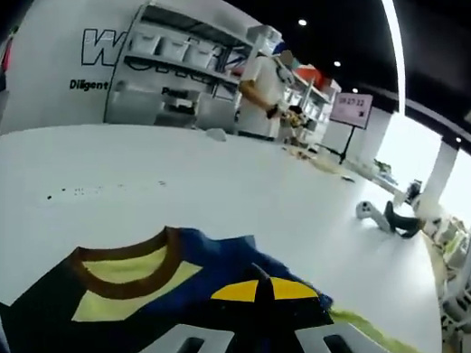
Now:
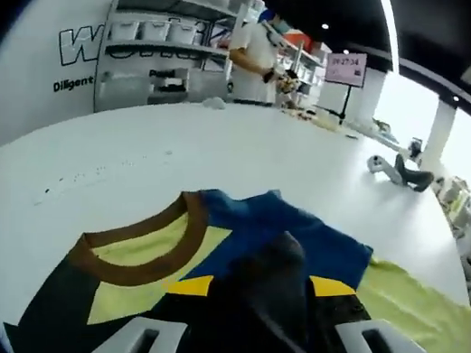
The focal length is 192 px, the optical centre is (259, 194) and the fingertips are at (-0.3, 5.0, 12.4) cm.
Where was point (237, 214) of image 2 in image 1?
[209, 253]
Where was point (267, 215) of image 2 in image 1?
[235, 258]
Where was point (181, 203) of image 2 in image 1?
[163, 236]
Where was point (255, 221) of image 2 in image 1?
[224, 262]
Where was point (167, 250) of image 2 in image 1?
[144, 275]
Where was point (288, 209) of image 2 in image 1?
[256, 256]
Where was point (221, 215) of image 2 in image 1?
[195, 252]
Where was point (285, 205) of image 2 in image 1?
[254, 251]
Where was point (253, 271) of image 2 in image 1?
[209, 310]
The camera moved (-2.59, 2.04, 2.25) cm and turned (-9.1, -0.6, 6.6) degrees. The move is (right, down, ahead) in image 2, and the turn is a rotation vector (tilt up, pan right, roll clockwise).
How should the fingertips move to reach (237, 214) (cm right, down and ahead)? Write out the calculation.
In image 1: (209, 253)
Lens distortion: too large to triangulate
Depth ≈ 19.9 cm
Right of the camera = (x − centre x) × depth / focal length = (237 − 259) × 19.9 / 192 = -2.3 cm
Down from the camera = (y − centre y) × depth / focal length = (214 − 194) × 19.9 / 192 = 2.1 cm
Offset = (right, down, depth) − fingertips = (-2.3, 2.1, 19.9) − (-0.3, 5.0, 12.4) = (-2.0, -2.9, 7.5) cm
Would closing now pinch that exact spot? no
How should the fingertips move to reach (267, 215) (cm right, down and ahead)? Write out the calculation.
In image 1: (235, 258)
Lens distortion: small
With the camera's turn undone = (235, 258) rotated by (9.1, 0.6, -6.6) degrees = (243, 228)
Parallax in x = 243 − 267 = -24 px
Pixels from centre = 243 − 259 = -16 px
Depth = (focal length × move right − pixels from centre × move ahead) / parallax = (192 × (-2.59) − (-16) × 2.25) / (-24) = (-497.28 − (-36)) / (-24) = -461.28 / (-24) = 19.2 cm
Right of the camera = (x − centre x) × depth / focal length = (267 − 259) × 19.2 / 192 = 0.8 cm
Down from the camera = (y − centre y) × depth / focal length = (215 − 194) × 19.2 / 192 = 2.1 cm
Offset = (right, down, depth) − fingertips = (0.8, 2.1, 19.2) − (-0.3, 5.0, 12.4) = (1.1, -2.9, 6.8) cm
Would closing now pinch that exact spot? no
